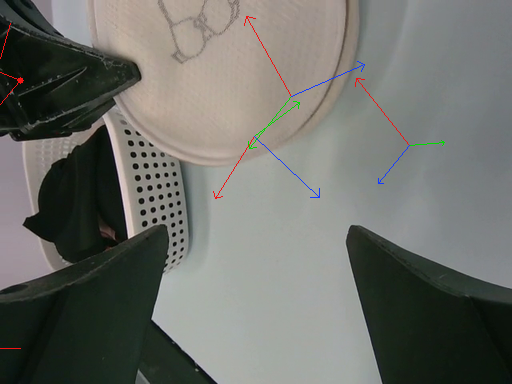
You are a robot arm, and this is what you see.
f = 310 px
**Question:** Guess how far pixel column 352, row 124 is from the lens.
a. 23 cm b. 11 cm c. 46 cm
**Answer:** a.

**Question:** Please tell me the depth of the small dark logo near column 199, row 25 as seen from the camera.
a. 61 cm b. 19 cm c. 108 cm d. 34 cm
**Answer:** b.

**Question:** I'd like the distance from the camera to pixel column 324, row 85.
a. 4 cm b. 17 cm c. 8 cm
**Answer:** b.

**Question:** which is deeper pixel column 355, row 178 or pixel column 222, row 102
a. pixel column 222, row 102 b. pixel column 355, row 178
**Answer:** b.

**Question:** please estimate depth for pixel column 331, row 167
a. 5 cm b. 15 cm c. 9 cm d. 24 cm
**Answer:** d.

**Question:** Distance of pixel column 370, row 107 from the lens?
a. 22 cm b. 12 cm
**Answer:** a.

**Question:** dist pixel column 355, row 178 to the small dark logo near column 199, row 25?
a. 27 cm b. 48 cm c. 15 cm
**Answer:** c.

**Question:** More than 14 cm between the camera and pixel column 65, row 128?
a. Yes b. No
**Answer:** a.

